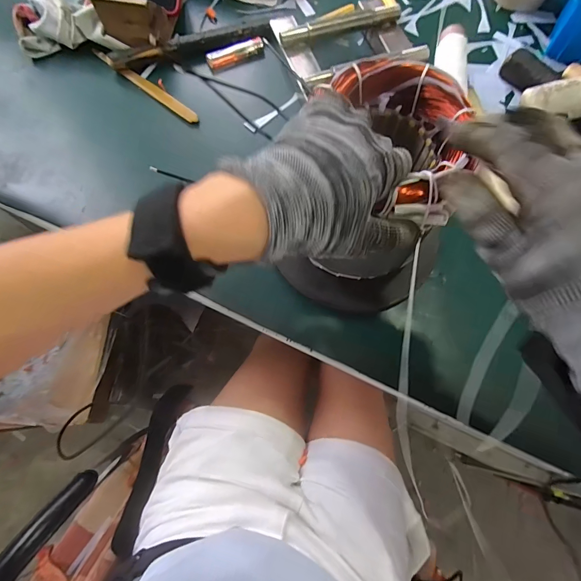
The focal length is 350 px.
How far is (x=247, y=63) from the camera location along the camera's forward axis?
51.9 cm

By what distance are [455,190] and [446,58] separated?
364 millimetres

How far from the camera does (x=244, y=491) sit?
431mm

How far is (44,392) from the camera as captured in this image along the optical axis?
0.761 meters

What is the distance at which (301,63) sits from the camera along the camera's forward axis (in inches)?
19.04

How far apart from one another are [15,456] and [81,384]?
54.4cm

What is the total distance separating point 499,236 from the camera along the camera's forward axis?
0.611ft

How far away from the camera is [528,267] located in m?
0.178

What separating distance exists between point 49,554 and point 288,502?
39.3cm

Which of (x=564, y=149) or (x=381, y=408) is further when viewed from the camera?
(x=381, y=408)

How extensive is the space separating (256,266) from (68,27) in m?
0.473

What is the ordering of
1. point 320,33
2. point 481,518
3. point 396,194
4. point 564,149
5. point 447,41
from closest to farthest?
point 564,149, point 396,194, point 447,41, point 320,33, point 481,518

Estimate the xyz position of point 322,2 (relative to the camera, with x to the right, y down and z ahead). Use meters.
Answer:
(0.051, -0.463, 0.557)

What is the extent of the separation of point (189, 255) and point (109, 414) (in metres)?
1.048

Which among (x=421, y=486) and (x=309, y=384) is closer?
(x=309, y=384)

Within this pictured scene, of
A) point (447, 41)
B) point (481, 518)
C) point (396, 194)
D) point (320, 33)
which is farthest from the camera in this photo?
point (481, 518)

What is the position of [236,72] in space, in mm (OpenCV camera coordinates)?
(-81, -327, 522)

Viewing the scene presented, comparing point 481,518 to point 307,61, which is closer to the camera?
point 307,61

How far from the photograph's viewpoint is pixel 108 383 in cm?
106.5

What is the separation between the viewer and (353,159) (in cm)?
19.0

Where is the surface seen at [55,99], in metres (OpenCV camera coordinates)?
(-0.336, -0.273, 0.500)

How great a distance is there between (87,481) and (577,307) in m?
0.547

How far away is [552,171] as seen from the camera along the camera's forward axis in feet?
0.556
